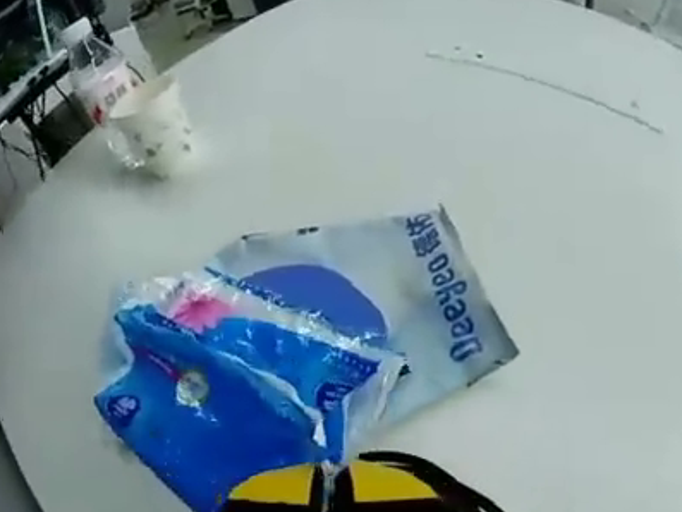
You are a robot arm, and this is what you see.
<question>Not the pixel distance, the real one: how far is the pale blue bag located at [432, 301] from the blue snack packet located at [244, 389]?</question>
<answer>The distance separating the pale blue bag located at [432, 301] and the blue snack packet located at [244, 389] is roughly 9.8 centimetres.</answer>
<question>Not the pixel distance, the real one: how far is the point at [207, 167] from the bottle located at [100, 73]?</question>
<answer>The distance separating the point at [207, 167] and the bottle located at [100, 73] is roughly 14.9 centimetres.</answer>
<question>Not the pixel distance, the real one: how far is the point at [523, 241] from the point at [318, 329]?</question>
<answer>The distance separating the point at [523, 241] and the point at [318, 329] is roughly 13.9 centimetres.</answer>
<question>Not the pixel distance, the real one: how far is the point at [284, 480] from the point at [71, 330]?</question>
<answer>The distance separating the point at [284, 480] and the point at [71, 330] is roughly 24.1 centimetres.</answer>
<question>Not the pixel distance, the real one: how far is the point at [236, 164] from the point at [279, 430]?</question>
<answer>The distance separating the point at [236, 164] and the point at [279, 430] is roughly 23.8 centimetres.</answer>
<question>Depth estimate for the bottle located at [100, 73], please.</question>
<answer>The scene depth at the bottle located at [100, 73] is 25.4 centimetres.</answer>
